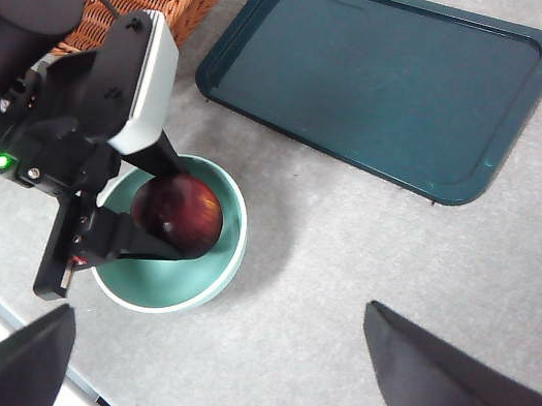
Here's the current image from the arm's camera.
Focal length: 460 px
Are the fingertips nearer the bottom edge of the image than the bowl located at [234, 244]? Yes.
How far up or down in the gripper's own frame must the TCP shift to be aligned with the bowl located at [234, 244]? The gripper's vertical error to the bowl located at [234, 244], expressed in its own frame, is 2.9 inches down.
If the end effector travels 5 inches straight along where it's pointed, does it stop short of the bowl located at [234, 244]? Yes
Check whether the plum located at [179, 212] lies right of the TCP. No
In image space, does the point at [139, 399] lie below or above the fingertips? The point at [139, 399] appears below the fingertips in the image.
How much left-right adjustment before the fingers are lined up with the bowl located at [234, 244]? 0.4 inches right to line up with the bowl located at [234, 244].
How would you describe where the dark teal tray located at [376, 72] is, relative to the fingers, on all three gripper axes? Head 5.2 inches right, 1.3 inches up and 11.9 inches forward.
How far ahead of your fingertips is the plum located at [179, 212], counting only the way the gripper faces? That'd be 6.7 inches.
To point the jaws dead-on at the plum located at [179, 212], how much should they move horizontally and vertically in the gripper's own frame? To center the plum located at [179, 212] on the tool axis, the gripper moves 1.0 inches left and 1.5 inches down.
